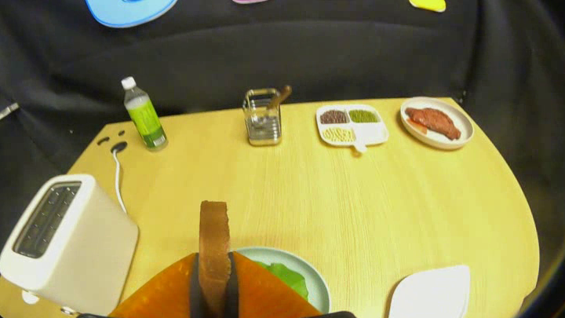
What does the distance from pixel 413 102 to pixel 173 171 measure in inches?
24.64

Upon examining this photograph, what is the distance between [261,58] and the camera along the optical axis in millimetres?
626

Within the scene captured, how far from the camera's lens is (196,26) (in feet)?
1.773

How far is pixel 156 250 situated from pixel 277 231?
0.204m

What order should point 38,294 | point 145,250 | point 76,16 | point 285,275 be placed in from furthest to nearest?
1. point 76,16
2. point 145,250
3. point 285,275
4. point 38,294

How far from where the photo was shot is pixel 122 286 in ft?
0.938

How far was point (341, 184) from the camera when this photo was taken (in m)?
0.462

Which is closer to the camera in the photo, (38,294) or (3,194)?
(38,294)

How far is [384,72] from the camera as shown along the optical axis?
0.671 m

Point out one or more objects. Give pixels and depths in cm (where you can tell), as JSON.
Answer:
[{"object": "clear utensil holder", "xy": [264, 117]}, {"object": "white toaster", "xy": [67, 245], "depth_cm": 19.9}, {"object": "white tray", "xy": [428, 304]}, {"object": "pale green plate", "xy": [318, 280], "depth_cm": 30.2}, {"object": "green bottle", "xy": [143, 115], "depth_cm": 51.9}]

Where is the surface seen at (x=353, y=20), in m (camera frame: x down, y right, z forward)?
(-0.396, 0.208, 0.558)

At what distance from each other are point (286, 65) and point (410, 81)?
1.279 ft

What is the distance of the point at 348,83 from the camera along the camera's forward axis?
2.275 ft

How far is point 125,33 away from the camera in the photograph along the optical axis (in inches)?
20.42

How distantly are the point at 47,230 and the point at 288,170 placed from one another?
0.426m

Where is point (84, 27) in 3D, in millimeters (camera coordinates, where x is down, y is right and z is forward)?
(-440, -529, 470)

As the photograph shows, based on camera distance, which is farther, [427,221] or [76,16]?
[76,16]

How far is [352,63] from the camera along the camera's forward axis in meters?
0.649
